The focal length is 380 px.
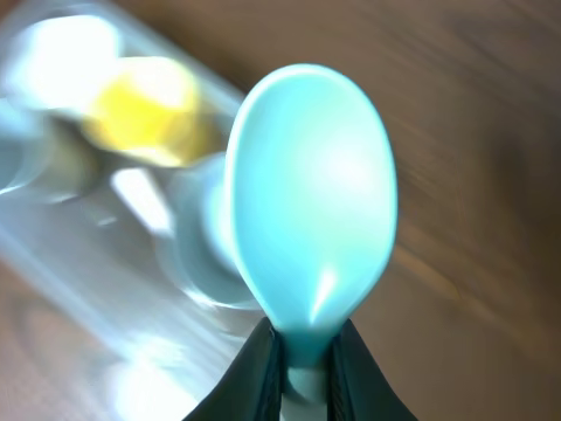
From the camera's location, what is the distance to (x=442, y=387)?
31.9cm

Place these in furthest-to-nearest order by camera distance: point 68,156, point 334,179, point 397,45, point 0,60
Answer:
point 0,60 > point 397,45 > point 68,156 > point 334,179

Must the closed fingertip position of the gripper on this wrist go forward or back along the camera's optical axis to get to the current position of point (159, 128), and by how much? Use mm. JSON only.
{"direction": "forward", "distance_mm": 198}

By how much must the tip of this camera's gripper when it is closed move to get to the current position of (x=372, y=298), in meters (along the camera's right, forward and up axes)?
(0.078, 0.243, -0.045)

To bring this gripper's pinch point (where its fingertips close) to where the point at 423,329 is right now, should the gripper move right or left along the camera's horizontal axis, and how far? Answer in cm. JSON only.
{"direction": "right", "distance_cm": 12.2}

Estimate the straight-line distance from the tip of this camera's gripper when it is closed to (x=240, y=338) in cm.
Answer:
26.7

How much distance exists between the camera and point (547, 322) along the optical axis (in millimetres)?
316

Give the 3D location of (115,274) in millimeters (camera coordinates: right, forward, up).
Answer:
(-157, 369, -61)

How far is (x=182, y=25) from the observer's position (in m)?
0.401

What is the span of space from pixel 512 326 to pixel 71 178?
1.366 feet

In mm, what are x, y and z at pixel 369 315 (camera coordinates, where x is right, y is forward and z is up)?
(80, 336, -94)

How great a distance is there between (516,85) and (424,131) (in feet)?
0.324

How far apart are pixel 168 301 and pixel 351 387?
0.325 m

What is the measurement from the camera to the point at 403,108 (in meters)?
0.359

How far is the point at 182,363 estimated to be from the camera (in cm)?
34.9

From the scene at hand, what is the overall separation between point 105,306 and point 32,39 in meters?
0.238

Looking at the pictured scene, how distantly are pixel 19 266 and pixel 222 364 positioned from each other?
8.79 inches

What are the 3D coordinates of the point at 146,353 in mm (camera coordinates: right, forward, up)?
(-122, 354, -131)

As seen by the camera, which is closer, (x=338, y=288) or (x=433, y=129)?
(x=338, y=288)

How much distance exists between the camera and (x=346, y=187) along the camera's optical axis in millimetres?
73

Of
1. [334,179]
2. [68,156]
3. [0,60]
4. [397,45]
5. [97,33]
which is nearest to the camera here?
[334,179]

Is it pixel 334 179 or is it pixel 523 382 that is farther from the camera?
pixel 523 382

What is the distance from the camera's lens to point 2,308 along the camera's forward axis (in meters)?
0.378

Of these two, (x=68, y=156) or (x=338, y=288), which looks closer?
(x=338, y=288)

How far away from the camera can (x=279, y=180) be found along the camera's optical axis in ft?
0.243

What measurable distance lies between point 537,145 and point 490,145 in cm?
4.3

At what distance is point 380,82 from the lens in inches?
14.40
